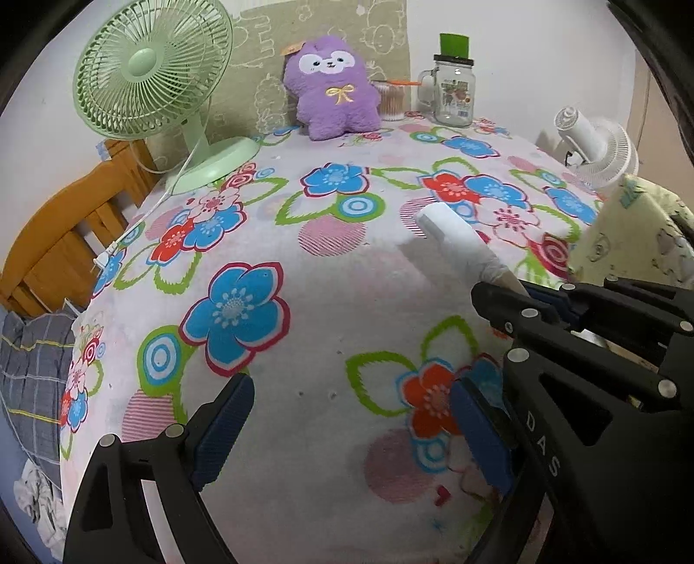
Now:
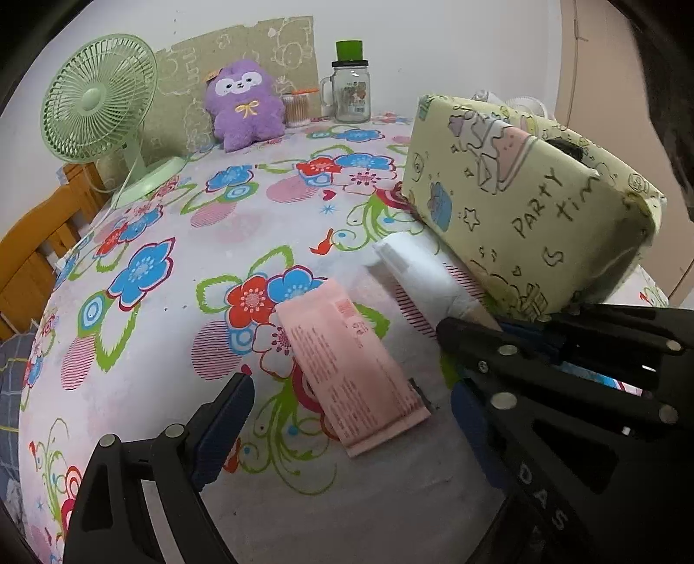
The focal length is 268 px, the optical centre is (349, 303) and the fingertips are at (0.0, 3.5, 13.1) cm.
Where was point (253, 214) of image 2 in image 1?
[395, 251]
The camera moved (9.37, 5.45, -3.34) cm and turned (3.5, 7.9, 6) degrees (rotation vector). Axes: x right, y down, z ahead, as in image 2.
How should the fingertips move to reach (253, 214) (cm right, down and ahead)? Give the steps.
In image 1: (395, 251)
Lens distortion: too large to triangulate
Depth ~ 22.9 cm
Right of the camera ~ -9.1 cm
Down from the camera ~ -8.3 cm
Offset = (right, down, depth) - fingertips = (-9.1, -8.3, 22.9) - (0.0, 3.5, 13.1) = (-9.1, -11.8, 9.8) cm
Would closing now pinch that exact spot? no
